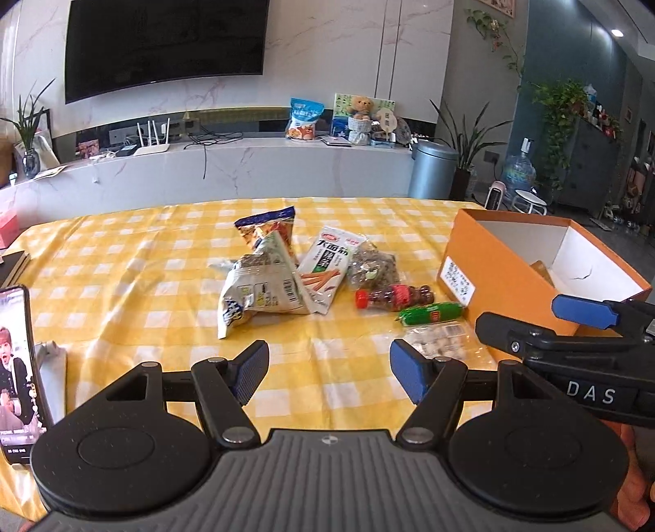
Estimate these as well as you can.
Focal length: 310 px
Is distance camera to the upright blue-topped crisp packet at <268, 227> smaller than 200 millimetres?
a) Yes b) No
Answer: b) No
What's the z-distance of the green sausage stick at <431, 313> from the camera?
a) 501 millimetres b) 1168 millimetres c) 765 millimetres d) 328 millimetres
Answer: d) 328 millimetres
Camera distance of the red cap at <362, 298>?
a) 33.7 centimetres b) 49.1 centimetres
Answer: a) 33.7 centimetres
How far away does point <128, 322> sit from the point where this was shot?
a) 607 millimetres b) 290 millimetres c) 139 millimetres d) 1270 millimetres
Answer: b) 290 millimetres
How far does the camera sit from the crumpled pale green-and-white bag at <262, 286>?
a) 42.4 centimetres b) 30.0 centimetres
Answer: b) 30.0 centimetres
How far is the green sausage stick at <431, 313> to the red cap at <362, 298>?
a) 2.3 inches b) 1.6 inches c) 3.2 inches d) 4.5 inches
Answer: c) 3.2 inches
